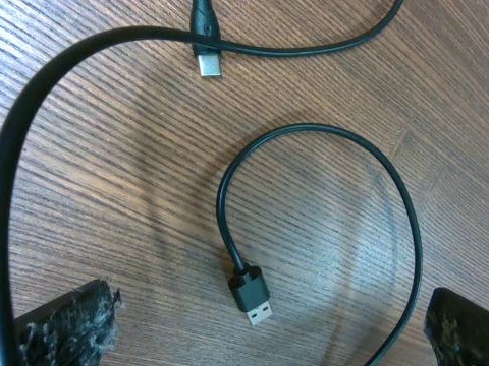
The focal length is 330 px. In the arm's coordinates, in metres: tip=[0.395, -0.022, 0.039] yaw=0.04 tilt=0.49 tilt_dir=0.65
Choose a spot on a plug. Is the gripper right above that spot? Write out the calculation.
Plug: at (248, 285)
Going straight down, the gripper lands at: (226, 245)
Gap right in the picture ≈ 0.008 m
Gap up in the picture ≈ -0.018 m
Picture right, in the arm's axes = (cos(yaw), sin(yaw)) = (cos(0.04), sin(0.04)) = (0.999, 0.040)
Picture up, in the arm's axes = (-sin(yaw), cos(yaw)) = (-0.040, 0.999)
Move = gap right · picture right + gap up · picture up = 0.008 · (0.999, 0.040) + (-0.018) · (-0.040, 0.999) = (0.009, -0.018) m
Target = tip + move = (0.395, -0.022) + (0.009, -0.018) = (0.404, -0.040) m
Distance to move = √(0.009² + (-0.018)²) = 0.02012 m
Lined up (within 0.02 m)? 0.02012 ≥ 0.02, so no
